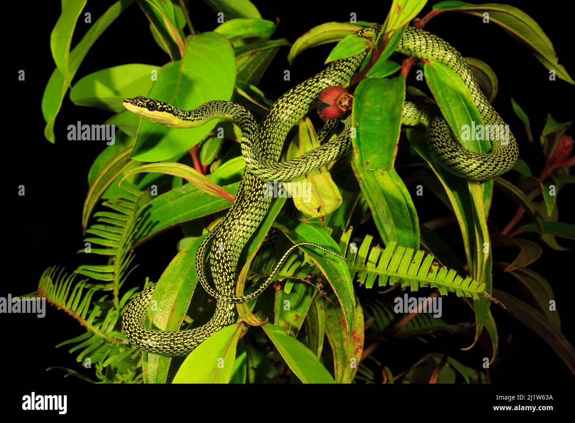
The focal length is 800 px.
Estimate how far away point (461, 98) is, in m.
0.483
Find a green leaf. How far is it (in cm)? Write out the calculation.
Position in the image: (381, 159)
Opposite edges: (370, 78), (401, 244)
Apparent size = sqrt((401 - 370)^2 + (244 - 78)^2) = 169 px
Actual size: about 9.7 cm
Depth = focal length * actual size / apparent size = 800 * 9.7 / 169 = 45.9 cm
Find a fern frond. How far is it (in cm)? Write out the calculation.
Position in the image: (405, 268)
Opposite edges: (341, 250), (484, 290)
Apparent size = sqrt((484 - 341)^2 + (290 - 250)^2) = 148 px
Actual size: about 8.3 cm
Depth = focal length * actual size / apparent size = 800 * 8.3 / 148 = 44.9 cm
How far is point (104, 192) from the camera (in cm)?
60.7
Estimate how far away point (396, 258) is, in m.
0.446
